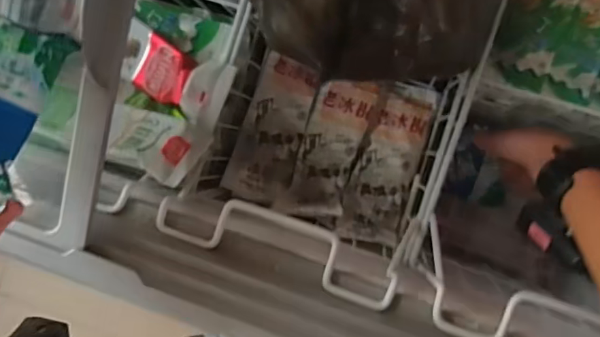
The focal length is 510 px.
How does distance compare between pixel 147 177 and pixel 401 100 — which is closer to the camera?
pixel 147 177

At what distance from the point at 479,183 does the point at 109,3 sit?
461 millimetres

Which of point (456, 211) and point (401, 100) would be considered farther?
point (456, 211)

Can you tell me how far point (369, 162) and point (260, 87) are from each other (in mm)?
143

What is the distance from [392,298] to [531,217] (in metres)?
0.143

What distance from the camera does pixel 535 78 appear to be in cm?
46.7

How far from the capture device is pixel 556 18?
1.526ft

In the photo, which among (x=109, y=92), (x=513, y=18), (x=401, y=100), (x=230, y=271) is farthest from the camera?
(x=401, y=100)

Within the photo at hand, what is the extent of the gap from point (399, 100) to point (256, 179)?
0.575 feet

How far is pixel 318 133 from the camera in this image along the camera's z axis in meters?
0.535

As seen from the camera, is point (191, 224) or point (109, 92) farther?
point (191, 224)

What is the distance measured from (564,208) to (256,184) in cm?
29.0

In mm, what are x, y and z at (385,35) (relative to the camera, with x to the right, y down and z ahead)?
(64, -100, 380)

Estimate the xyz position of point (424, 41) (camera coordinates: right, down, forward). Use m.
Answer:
(0.093, -0.094, 0.378)

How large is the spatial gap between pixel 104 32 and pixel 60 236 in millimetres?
149

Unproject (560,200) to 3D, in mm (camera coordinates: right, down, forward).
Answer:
(194, 24, 379)

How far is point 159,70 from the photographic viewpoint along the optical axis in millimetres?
485

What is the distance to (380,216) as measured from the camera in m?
0.517

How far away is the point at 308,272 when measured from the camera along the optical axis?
38.8 centimetres

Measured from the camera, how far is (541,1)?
0.468 metres

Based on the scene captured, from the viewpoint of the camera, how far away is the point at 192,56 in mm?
513

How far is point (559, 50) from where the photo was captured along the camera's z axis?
46.8 cm

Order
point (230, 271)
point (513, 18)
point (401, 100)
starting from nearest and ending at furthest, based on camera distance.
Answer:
point (230, 271) < point (513, 18) < point (401, 100)
